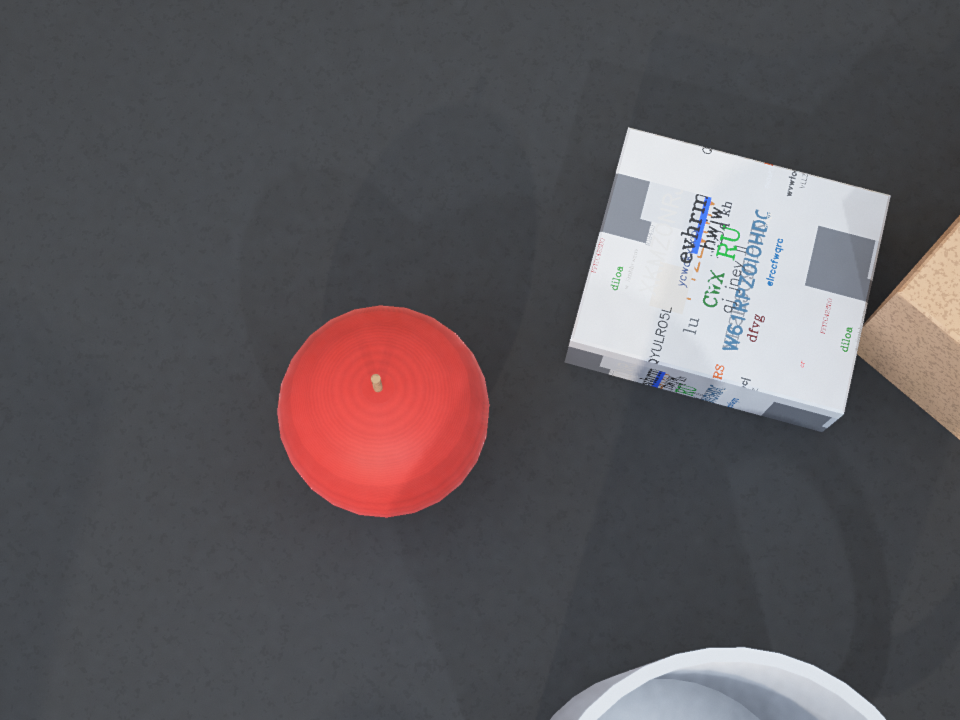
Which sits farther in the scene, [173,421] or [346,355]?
[173,421]

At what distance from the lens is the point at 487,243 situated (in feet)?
1.450

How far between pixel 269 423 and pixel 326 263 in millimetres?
55

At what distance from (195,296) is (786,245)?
7.30 inches

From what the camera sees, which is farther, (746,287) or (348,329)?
(746,287)

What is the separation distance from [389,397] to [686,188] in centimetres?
11.8

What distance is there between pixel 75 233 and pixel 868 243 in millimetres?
250

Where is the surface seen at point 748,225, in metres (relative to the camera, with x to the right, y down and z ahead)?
(0.082, -0.041, 0.416)

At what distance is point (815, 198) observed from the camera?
1.372ft

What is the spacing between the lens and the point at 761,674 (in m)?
0.321

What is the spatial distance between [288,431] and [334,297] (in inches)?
2.65

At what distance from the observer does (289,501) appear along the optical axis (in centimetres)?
42.0

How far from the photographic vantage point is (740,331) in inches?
16.02

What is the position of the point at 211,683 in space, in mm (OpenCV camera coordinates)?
(-80, 96, 405)

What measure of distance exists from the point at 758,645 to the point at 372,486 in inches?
5.06

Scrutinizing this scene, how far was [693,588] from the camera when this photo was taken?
0.414 m

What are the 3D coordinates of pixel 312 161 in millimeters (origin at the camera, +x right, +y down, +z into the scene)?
(-55, -65, 449)

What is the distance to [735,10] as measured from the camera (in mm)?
464

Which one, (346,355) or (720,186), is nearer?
(346,355)

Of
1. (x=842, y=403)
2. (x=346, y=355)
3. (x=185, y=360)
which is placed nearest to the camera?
(x=346, y=355)

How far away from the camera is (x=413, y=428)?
371mm

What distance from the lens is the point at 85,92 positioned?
45.4 centimetres

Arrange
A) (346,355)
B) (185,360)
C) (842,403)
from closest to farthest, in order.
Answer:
(346,355)
(842,403)
(185,360)
